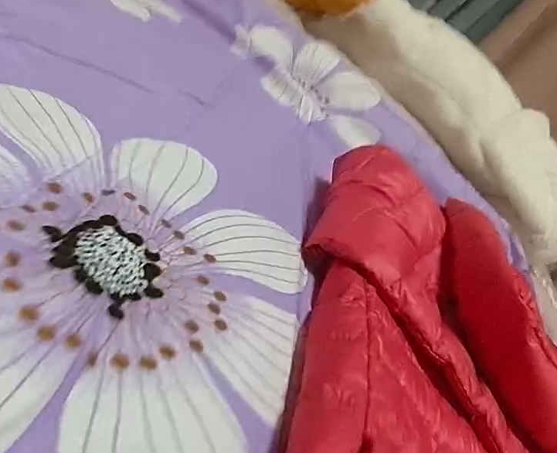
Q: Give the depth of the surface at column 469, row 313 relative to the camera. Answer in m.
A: approximately 0.293 meters
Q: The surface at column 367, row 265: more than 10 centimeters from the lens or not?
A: yes
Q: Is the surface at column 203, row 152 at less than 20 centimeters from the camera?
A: no
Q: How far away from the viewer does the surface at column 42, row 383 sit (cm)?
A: approximately 11.3 centimeters
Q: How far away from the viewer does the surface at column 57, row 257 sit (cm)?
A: approximately 14.8 centimeters
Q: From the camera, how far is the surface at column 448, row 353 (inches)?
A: approximately 10.1 inches
